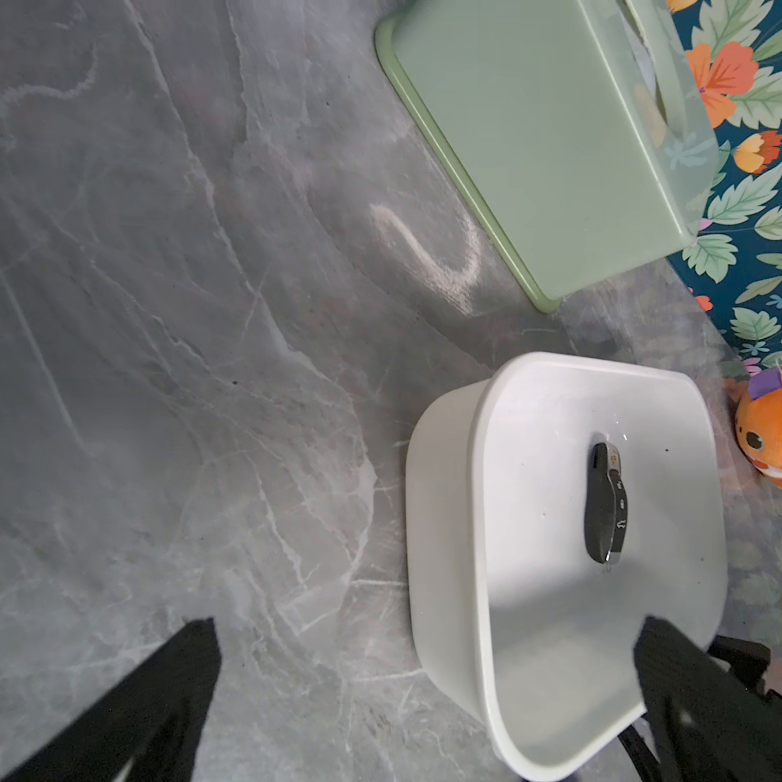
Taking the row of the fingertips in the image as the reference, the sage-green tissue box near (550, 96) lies above it.
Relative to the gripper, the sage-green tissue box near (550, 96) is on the right.
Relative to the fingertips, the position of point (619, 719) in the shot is lower.
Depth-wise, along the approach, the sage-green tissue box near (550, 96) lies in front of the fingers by 0.190 meters.
